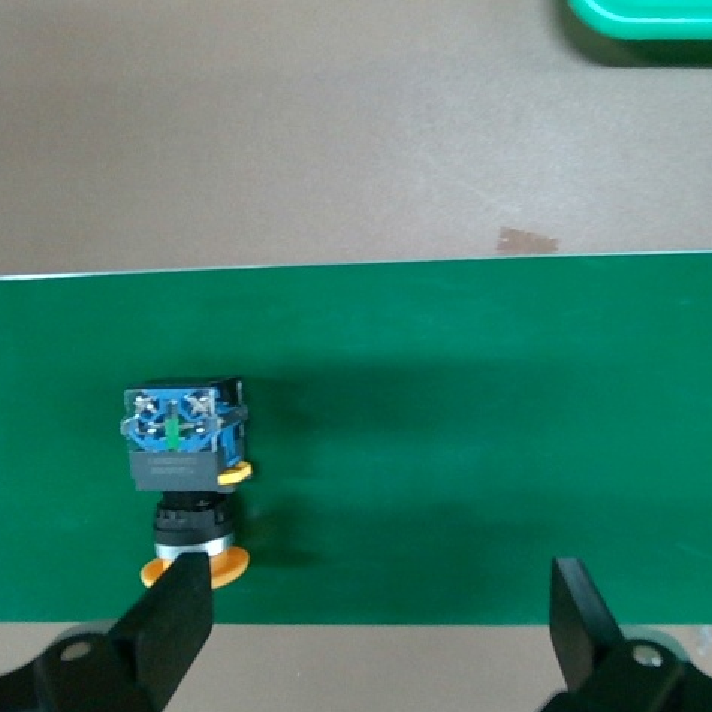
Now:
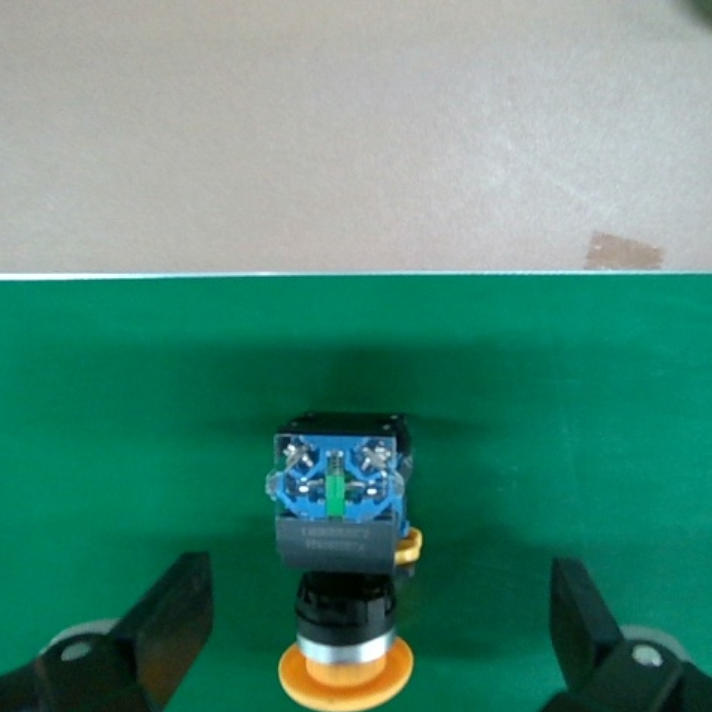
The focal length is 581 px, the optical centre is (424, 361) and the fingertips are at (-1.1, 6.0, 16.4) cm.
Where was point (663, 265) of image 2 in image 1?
[557, 252]
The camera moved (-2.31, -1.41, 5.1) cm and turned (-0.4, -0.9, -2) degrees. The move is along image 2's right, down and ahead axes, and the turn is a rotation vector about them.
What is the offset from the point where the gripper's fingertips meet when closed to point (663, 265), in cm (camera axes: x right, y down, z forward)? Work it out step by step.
In image 1: (557, 252)
Lens distortion: small
Without the rotation = (557, 252) rotated by (0.4, 0.9, 2) degrees = (571, 252)
Shift in x = 571 - 663 = -92 px
Pixels from centre = 571 - 424 = 147 px
Depth = (focal length * move right - pixels from centre * move ahead) / shift = (581 * (-2.31) - 147 * 5.1) / (-92) = (-1342.11 - 749.7) / (-92) = -2091.81 / (-92) = 22.7 cm
Right of the camera = (x - centre x) * depth / focal length = (663 - 424) * 22.7 / 581 = 9.3 cm
Down from the camera = (y - centre y) * depth / focal length = (265 - 361) * 22.7 / 581 = -3.8 cm
From the fingertips = (right, down, depth) - fingertips = (9.3, -3.8, 22.7) - (-1.1, 6.0, 16.4) = (10.4, -9.8, 6.3) cm
Between the fingers? no
